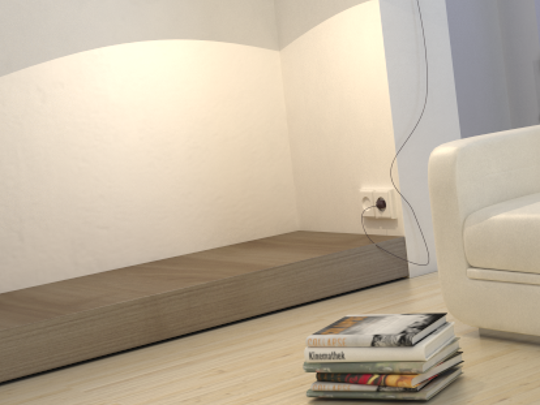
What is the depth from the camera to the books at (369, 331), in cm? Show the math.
Opposite edges: (315, 332), (441, 328)
Real size parallel to the image plane ≈ 31.9 cm
Size in the image = √((441 − 315)² + (332 − 328)²) = 126 px
Focal length ≈ 1160 px
Distance = focal length × real size ÷ size in the image = 1160 × 31.9 ÷ 126 = 293.7 cm
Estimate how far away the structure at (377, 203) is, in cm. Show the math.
Opposite edges: (361, 203), (399, 203)
Real size parallel to the image plane ≈ 15.0 cm
Size in the image = 399 − 361 = 38 px
Distance = focal length × real size ÷ size in the image = 1160 × 15.0 ÷ 38 = 457.9 cm
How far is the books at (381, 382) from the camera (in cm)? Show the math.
Opposite edges: (315, 382), (433, 382)
Real size parallel to the image plane ≈ 30.0 cm
Size in the image = 433 − 315 = 118 px
Distance = focal length × real size ÷ size in the image = 1160 × 30.0 ÷ 118 = 294.9 cm
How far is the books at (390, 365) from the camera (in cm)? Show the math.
Opposite edges: (305, 371), (459, 346)
Real size parallel to the image plane ≈ 39.6 cm
Size in the image = √((459 − 305)² + (371 − 346)²) = 156 px
Distance = focal length × real size ÷ size in the image = 1160 × 39.6 ÷ 156 = 294.5 cm
